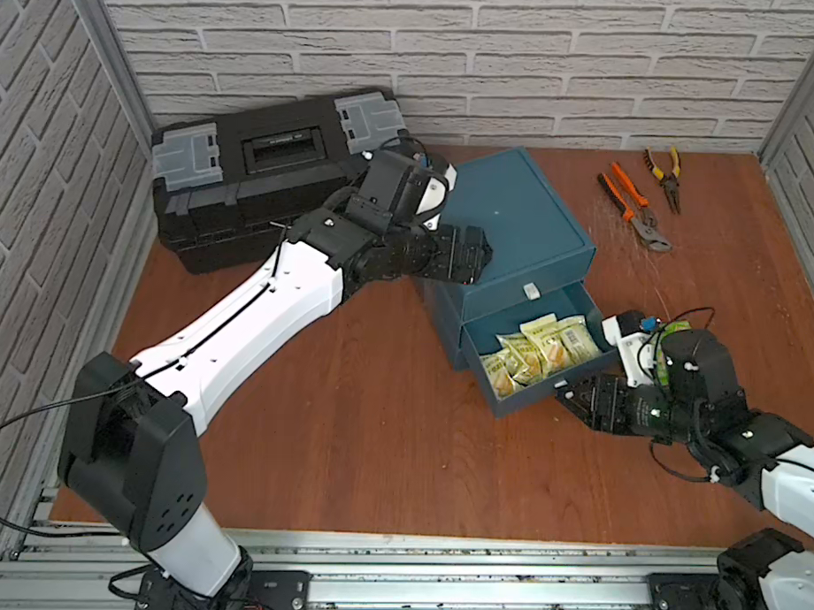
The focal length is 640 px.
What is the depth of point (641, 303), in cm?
102.4
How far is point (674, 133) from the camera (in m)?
1.24
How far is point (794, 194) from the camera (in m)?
1.20
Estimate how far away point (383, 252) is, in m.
0.61
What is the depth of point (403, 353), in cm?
96.9
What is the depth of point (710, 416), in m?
0.65
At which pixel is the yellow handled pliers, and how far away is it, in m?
(671, 181), 1.185 m
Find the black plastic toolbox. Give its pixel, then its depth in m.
(225, 190), 0.938 m
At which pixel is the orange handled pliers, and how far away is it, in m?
(635, 208), 1.145 m
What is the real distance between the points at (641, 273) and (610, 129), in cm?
31.2
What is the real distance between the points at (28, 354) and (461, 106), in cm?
79.0
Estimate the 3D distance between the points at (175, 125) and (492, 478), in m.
0.72
